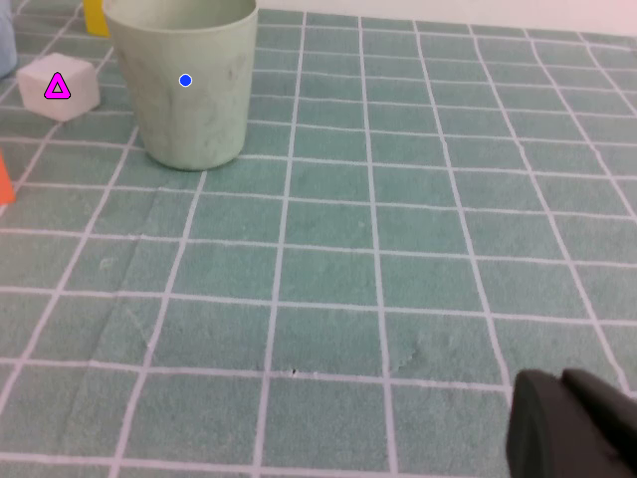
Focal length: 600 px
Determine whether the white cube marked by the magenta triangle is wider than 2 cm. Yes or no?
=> Yes.
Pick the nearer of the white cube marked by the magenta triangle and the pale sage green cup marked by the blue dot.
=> Should be the pale sage green cup.
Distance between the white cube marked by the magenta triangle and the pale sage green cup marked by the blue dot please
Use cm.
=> About 11.4 cm.
